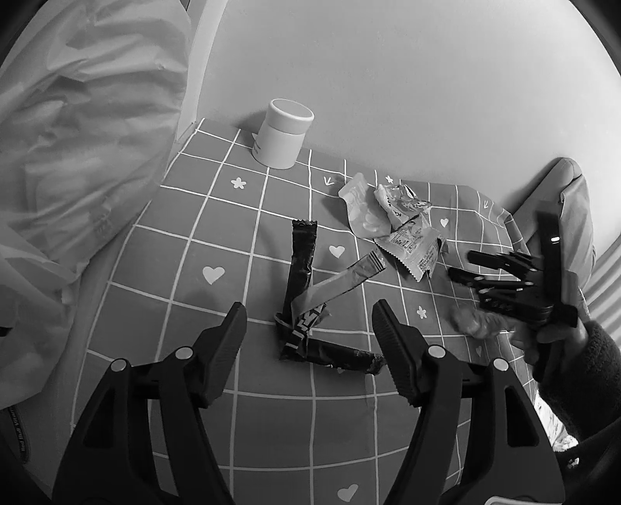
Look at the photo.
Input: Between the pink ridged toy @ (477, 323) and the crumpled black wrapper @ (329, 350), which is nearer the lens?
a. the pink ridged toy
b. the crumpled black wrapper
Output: b.
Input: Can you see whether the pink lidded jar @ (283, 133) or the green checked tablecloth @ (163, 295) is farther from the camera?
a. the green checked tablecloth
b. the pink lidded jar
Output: b.
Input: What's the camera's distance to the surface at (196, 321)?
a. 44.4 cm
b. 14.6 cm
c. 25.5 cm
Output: b.
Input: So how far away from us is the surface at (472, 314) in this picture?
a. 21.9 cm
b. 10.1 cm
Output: a.
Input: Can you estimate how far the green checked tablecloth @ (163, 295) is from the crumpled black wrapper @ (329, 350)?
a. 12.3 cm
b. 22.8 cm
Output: a.
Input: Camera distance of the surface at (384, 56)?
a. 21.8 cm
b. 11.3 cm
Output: a.
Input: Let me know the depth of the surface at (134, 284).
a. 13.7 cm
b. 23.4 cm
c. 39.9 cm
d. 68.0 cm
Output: a.
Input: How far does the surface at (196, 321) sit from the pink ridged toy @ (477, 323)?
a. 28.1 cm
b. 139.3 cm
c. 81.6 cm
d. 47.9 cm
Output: a.
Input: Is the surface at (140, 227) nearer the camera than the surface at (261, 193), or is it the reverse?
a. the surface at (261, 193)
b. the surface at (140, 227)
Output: b.
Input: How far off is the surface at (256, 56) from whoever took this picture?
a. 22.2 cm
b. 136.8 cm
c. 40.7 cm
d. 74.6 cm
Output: a.
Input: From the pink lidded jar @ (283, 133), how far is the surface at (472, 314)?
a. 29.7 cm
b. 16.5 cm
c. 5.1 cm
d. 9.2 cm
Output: a.
